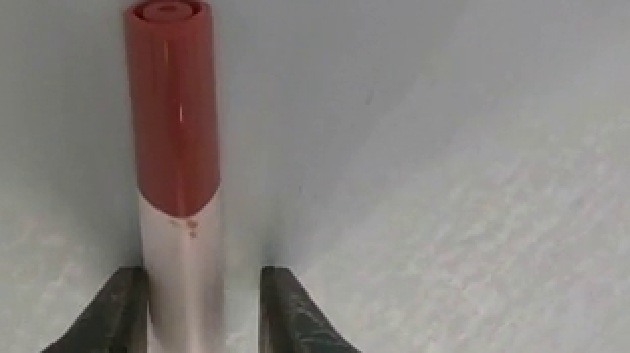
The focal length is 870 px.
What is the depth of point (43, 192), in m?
0.14
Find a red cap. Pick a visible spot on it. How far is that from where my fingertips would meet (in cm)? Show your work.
Where the fingertips would meet: at (202, 283), depth: about 14.9 cm
Red cap: at (170, 45), depth: about 11.8 cm
Forward = object depth - fingertip depth = 11.8 - 14.9 = -3.1 cm
Right of the fingertips: about -0.4 cm
Down from the fingertips: about -3.6 cm
Straight-line distance = sqrt(forward^2 + right^2 + down^2) = sqrt((-3.1)^2 + (-0.4)^2 + (-3.6)^2) = 4.8 cm
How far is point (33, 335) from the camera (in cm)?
15.6
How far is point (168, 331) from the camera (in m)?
0.15
